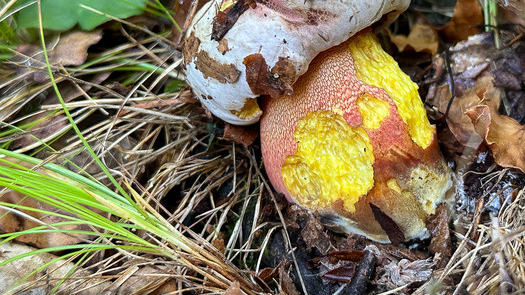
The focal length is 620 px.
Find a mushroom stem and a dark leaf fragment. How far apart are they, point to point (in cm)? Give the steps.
Mushroom stem: pixel (357, 145), depth ≈ 28.5 cm
Dark leaf fragment: pixel (269, 76), depth ≈ 26.7 cm
Difference across the image ≈ 5.0 cm
Depth difference = 28.5 - 26.7 = 1.8 cm
Total distance = √(difference across the image² + depth difference²) = √(5.0² + 1.8²) = 5.3 cm
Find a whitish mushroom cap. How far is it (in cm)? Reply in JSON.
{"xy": [287, 14], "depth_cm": 26.0}
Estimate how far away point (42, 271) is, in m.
0.29
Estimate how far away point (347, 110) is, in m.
0.28
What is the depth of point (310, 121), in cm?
28.8
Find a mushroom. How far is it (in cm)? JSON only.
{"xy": [321, 79], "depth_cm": 28.8}
